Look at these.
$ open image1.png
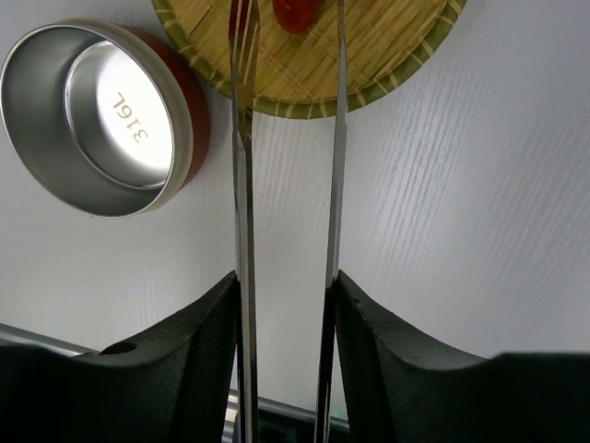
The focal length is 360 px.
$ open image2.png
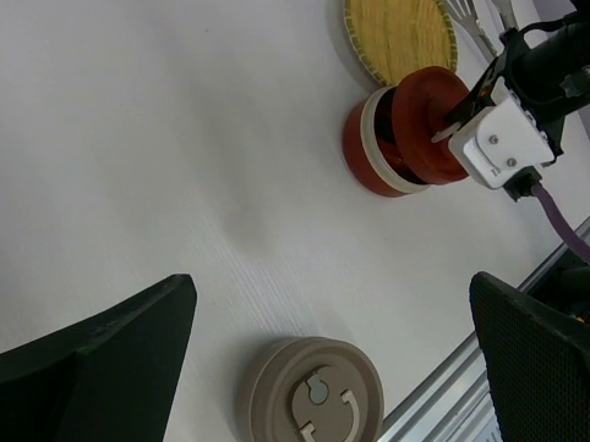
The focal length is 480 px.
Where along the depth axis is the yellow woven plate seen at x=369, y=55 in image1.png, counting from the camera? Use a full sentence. The depth at the yellow woven plate seen at x=369, y=55 in image1.png is 202 millimetres.
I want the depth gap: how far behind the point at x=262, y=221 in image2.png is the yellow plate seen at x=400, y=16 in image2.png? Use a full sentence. Measured from the camera, the yellow plate seen at x=400, y=16 in image2.png sits behind the point at x=262, y=221 in image2.png by 130 millimetres.
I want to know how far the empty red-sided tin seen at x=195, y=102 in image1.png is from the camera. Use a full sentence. The empty red-sided tin seen at x=195, y=102 in image1.png has a depth from the camera of 219 millimetres.
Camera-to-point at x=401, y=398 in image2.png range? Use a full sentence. The depth at the point at x=401, y=398 in image2.png is 495 millimetres.
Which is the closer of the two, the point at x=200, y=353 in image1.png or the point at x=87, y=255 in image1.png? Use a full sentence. Between the point at x=200, y=353 in image1.png and the point at x=87, y=255 in image1.png, the one more in the foreground is the point at x=200, y=353 in image1.png.
